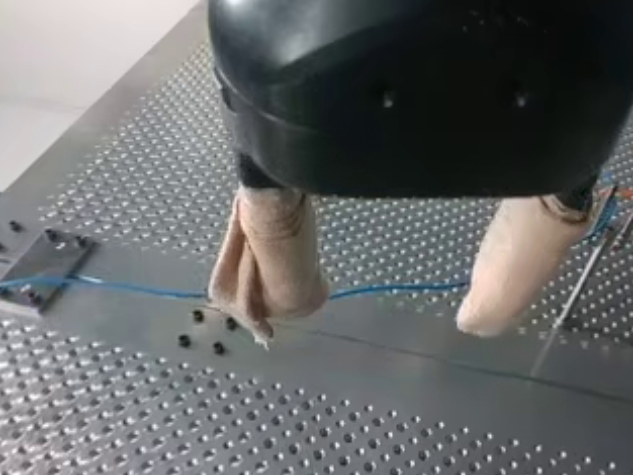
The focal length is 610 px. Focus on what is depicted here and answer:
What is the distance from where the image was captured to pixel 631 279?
0.640 meters

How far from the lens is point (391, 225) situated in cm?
68.2

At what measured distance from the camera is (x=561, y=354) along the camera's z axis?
0.558 meters

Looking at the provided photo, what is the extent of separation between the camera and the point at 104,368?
0.520 meters

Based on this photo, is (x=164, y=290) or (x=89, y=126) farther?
(x=89, y=126)

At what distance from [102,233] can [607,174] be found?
621mm

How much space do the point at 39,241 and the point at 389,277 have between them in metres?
0.342

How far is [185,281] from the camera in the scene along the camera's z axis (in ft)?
1.960

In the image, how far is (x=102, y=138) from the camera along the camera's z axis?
764 mm

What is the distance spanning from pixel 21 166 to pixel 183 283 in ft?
4.639

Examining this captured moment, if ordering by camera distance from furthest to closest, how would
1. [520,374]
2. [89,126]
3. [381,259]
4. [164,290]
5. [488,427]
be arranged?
1. [89,126]
2. [381,259]
3. [164,290]
4. [520,374]
5. [488,427]

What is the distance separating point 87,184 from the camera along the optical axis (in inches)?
27.42

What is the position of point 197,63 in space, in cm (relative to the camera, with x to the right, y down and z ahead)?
(-17.2, -25.3, 92.2)

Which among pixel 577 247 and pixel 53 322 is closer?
pixel 53 322

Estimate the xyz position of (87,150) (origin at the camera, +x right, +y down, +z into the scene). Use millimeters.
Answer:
(-264, -101, 743)

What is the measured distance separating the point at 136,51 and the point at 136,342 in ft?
4.784

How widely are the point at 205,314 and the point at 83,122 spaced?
13.87 inches

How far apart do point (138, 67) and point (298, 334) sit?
52.4 cm

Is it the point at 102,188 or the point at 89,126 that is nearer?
the point at 102,188

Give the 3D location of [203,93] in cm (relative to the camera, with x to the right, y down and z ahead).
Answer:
(-15.3, -19.6, 86.1)

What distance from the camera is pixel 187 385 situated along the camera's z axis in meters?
0.511

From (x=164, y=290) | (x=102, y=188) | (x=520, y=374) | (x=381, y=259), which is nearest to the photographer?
(x=520, y=374)

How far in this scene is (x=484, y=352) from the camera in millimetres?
554
